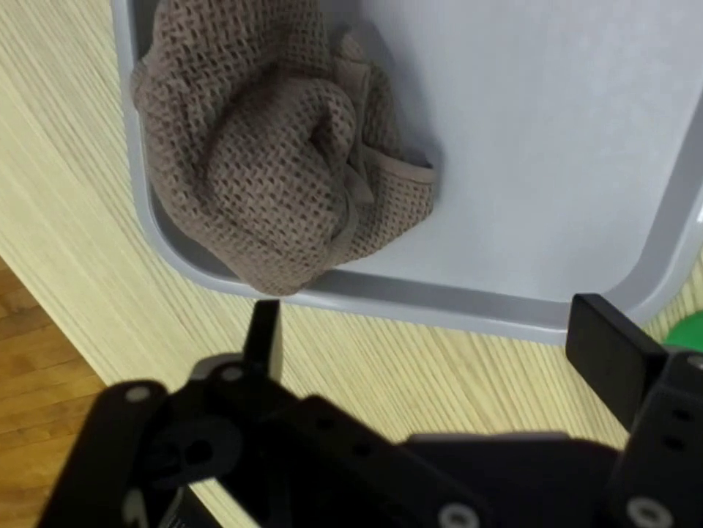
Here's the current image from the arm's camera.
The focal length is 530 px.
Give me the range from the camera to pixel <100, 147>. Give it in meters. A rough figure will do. It's 0.31m away.
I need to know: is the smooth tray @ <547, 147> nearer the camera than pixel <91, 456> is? no
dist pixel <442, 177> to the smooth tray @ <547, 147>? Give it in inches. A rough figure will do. Just about 2in.
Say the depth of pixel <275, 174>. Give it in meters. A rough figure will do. Close to 0.21m.
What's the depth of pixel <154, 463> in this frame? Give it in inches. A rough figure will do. Roughly 4in.
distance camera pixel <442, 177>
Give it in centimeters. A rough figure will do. The depth is 29cm.
